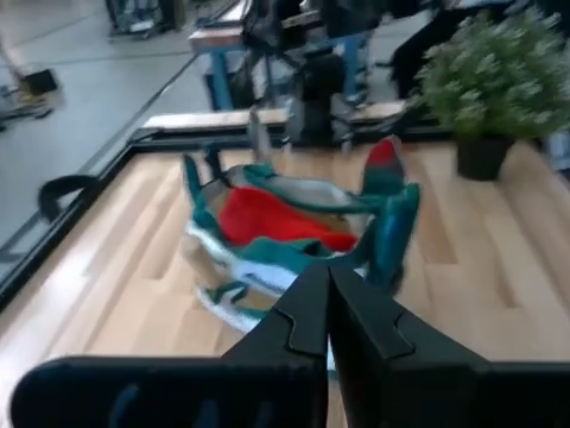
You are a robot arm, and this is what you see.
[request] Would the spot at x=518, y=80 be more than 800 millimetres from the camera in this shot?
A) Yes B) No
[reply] B) No
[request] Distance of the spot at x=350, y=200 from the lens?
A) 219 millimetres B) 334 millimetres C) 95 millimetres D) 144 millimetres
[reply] B) 334 millimetres
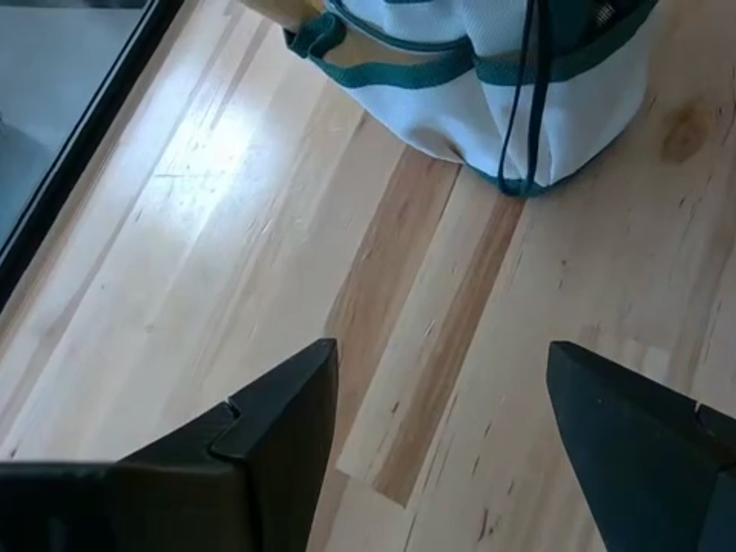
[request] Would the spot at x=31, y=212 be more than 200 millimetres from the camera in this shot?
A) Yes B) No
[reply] A) Yes
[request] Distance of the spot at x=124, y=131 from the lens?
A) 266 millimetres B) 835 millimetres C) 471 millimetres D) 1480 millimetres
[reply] C) 471 millimetres
